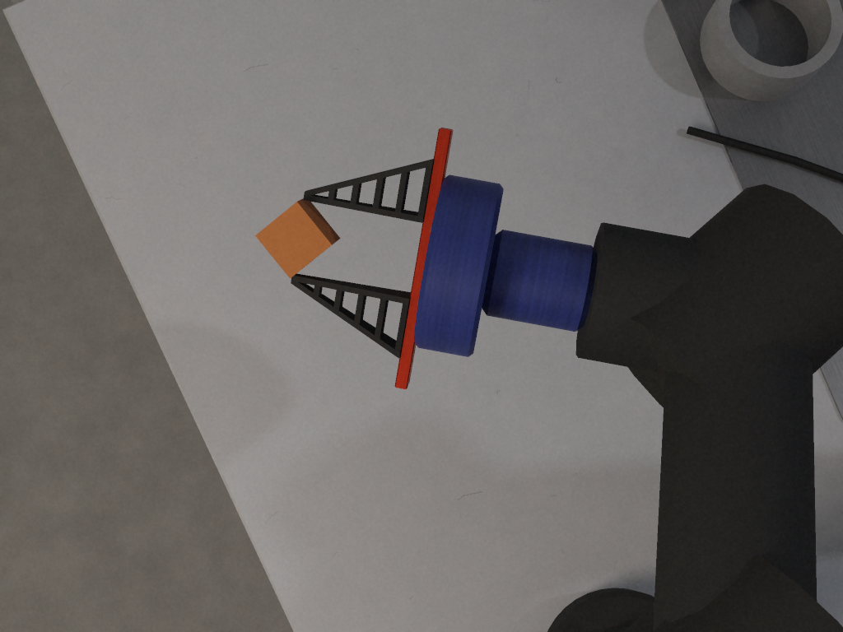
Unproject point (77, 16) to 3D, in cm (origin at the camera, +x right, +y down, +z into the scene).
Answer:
(-26.4, -23.0, 89.4)

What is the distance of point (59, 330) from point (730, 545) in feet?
4.096

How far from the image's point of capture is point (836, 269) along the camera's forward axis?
50.5 centimetres

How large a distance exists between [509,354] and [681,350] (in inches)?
14.38

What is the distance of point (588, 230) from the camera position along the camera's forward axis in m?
0.877

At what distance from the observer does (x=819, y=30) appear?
88.1cm

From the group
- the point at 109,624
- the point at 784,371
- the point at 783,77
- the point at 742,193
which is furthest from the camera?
the point at 109,624

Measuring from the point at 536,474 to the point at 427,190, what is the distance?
1.191 feet

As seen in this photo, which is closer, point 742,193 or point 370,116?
point 742,193

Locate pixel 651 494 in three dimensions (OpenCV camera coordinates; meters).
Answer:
(0.167, 0.130, 0.844)

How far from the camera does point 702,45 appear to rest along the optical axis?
2.938 feet

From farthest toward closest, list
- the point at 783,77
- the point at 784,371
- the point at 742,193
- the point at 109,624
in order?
1. the point at 109,624
2. the point at 783,77
3. the point at 742,193
4. the point at 784,371

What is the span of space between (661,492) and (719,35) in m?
0.470

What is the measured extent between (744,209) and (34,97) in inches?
51.09

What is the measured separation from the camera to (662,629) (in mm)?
458

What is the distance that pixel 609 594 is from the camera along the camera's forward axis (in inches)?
31.44

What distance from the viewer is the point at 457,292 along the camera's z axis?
51.0 centimetres

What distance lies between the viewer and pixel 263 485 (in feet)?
2.746

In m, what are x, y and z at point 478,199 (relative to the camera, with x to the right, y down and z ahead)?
(0.026, -0.052, 0.520)

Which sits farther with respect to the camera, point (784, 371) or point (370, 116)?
point (370, 116)

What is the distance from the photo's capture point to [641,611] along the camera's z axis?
79.5cm

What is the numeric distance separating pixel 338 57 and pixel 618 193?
0.239 meters

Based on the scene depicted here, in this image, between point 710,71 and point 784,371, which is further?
point 710,71
